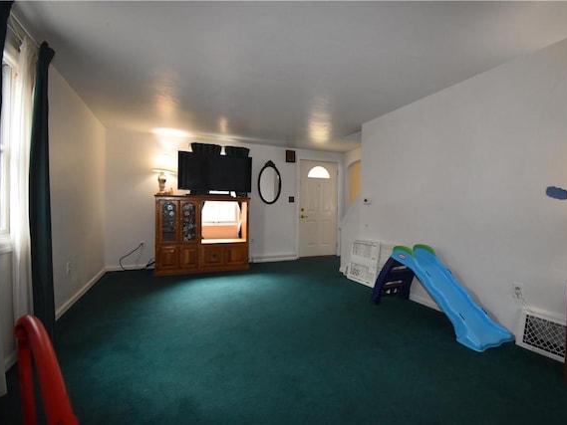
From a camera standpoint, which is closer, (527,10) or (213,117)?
(527,10)

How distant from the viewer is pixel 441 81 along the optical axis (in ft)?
9.28

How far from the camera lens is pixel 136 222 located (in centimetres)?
511

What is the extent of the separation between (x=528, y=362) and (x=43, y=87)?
4.11m

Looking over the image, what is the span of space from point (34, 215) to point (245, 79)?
6.75 feet

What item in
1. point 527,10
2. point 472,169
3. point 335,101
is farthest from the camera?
point 335,101

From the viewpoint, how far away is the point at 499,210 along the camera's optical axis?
254cm

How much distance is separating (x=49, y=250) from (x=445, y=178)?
363cm

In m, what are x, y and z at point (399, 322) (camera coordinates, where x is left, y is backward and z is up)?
(-1.11, -2.79, -1.06)

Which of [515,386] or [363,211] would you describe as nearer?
[515,386]

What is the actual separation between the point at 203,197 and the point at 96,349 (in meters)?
2.90

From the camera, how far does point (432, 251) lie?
3025 millimetres

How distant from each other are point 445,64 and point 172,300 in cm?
367

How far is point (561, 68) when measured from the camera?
7.04ft

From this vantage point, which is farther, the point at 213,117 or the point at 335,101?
the point at 213,117

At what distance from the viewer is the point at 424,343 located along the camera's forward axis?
2382 millimetres

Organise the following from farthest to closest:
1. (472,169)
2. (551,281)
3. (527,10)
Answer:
(472,169)
(551,281)
(527,10)

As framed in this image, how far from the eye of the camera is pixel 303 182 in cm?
618

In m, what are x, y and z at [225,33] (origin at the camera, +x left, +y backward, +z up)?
(0.41, -2.11, 1.28)

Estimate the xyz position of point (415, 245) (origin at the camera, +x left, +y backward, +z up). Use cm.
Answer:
(-151, -331, -38)

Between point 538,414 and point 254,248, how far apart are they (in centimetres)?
467

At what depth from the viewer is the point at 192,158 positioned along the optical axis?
498 cm

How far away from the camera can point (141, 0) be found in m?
1.80
